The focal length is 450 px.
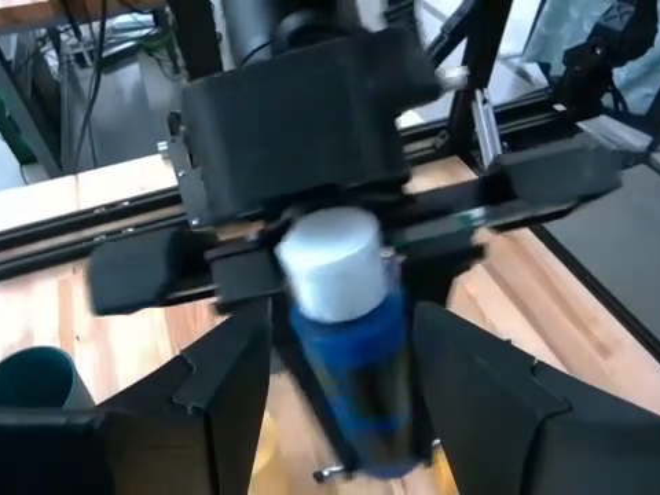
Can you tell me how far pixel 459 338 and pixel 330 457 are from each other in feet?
1.23

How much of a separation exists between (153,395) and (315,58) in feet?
0.26

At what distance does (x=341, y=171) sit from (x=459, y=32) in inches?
21.72

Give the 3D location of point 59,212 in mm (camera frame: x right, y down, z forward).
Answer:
(-387, -50, 614)

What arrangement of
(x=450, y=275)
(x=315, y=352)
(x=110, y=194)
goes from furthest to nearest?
(x=110, y=194) → (x=450, y=275) → (x=315, y=352)

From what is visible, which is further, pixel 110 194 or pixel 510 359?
pixel 110 194

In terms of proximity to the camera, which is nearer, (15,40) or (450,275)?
(450,275)

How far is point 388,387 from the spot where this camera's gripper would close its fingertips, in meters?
0.03

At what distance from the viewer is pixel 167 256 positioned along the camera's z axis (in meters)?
0.15

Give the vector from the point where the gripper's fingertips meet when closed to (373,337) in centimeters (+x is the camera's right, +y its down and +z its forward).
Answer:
(0.8, 0.4, 1.1)

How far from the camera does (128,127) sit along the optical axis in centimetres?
211.8

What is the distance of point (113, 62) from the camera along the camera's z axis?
2.57 m

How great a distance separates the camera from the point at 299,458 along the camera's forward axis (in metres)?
0.41

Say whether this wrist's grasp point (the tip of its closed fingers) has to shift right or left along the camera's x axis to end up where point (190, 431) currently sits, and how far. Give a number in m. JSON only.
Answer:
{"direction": "left", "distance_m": 0.021}

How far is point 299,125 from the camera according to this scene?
10.3cm

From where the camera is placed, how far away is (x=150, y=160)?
0.70 metres

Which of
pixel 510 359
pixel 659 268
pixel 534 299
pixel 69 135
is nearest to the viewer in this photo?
pixel 510 359

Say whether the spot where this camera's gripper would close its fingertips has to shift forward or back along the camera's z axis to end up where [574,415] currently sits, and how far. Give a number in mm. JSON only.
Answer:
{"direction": "back", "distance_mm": 51}

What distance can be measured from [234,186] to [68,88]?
252.6 cm

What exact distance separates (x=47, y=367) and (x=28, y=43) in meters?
2.08

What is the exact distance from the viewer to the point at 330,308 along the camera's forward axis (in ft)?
0.39

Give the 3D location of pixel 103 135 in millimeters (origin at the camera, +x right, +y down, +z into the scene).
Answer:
(-1087, -538, 2074)

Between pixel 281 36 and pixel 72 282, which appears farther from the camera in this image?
pixel 72 282

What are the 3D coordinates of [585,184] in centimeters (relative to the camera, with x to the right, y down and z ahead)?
(7.7, -1.9, 13.8)

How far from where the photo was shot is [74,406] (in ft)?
1.12

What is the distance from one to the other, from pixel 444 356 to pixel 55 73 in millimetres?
2653

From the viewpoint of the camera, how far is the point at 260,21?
0.17 meters
